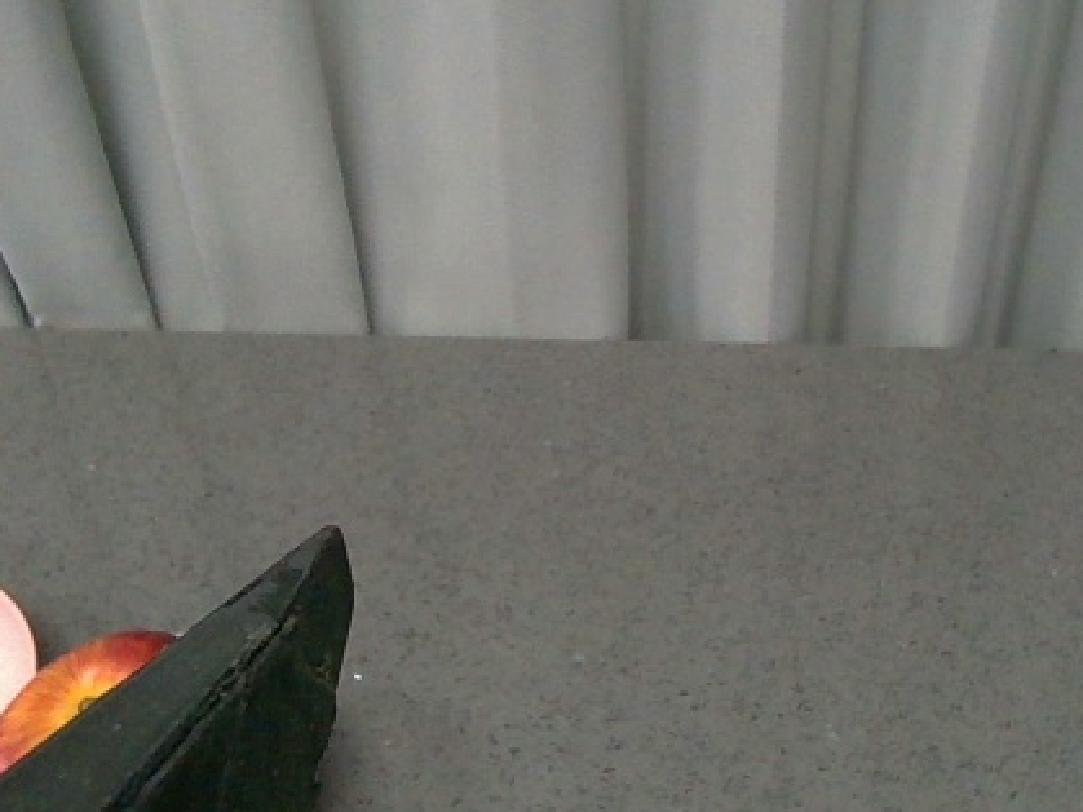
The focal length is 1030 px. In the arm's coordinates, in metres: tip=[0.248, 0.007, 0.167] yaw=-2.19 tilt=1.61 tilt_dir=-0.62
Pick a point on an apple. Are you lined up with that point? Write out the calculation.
Apple: pixel (78, 678)
Where the gripper would land if it went straight down: below the image
Gap right in the image ≈ -0.198 m
Gap up in the image ≈ 0.156 m
Image right, in the arm's axes = (cos(yaw), sin(yaw)) = (cos(-2.19), sin(-2.19)) = (-0.580, -0.814)
Image up, in the arm's axes = (-sin(yaw), cos(yaw)) = (0.814, -0.580)
Move = gap right * image right + gap up * image up = -0.198 * (-0.580, -0.814) + 0.156 * (0.814, -0.580) = (0.242, 0.071) m
New position = tip + move = (0.248, 0.007) + (0.242, 0.071) = (0.490, 0.078) m
Distance to move = sqrt(0.242^2 + 0.071^2) = 0.252 m
Lined up (within 0.02 m)? 0.252 >= 0.02, so no
